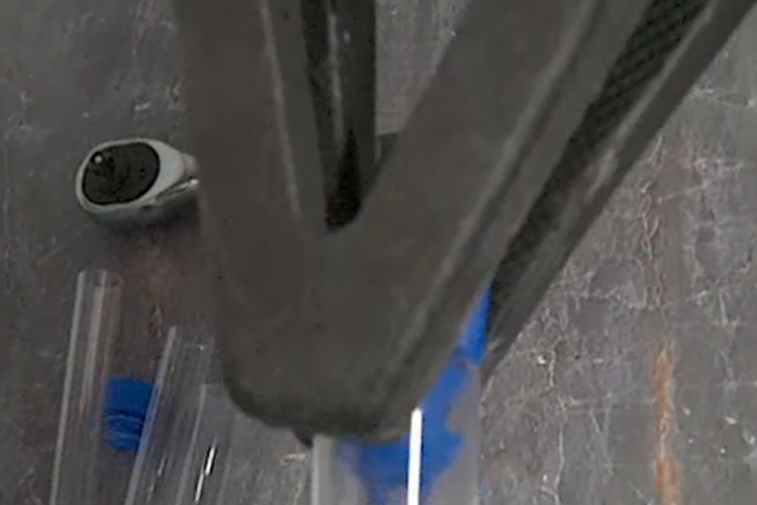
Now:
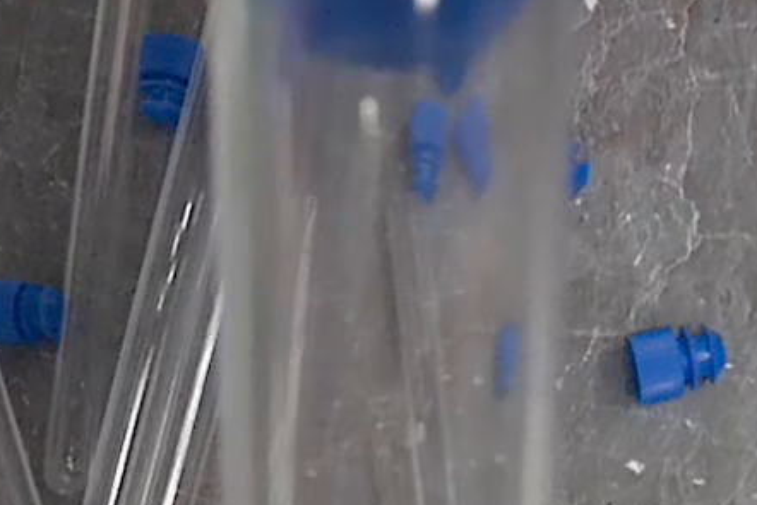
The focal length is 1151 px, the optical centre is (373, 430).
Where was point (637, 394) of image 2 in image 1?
out of view
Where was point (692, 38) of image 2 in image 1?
[559, 372]
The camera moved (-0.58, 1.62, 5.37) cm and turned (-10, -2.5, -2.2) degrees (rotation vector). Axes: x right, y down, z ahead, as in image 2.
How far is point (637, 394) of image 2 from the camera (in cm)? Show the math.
In image 1: out of view, so can't triangulate
Depth by eye: about 26.3 cm
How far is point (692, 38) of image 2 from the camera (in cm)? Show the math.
In image 1: (559, 372)
Lens distortion: small, but non-square pixels can throw off triangulation
Depth by eye: about 27.9 cm
